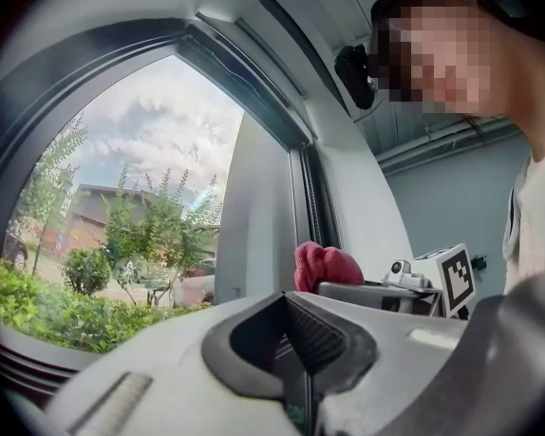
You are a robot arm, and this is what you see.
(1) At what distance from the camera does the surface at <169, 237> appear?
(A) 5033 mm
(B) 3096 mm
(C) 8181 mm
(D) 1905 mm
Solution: D
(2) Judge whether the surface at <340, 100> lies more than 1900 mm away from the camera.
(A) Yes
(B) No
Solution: B
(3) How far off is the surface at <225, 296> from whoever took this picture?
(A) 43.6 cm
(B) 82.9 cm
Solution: B
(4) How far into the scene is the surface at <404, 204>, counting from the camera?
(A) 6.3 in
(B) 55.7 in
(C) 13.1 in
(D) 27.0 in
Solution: B
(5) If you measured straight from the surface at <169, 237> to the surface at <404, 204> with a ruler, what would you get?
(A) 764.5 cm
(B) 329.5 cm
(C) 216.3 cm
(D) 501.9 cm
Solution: B
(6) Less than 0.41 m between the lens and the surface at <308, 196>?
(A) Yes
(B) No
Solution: B
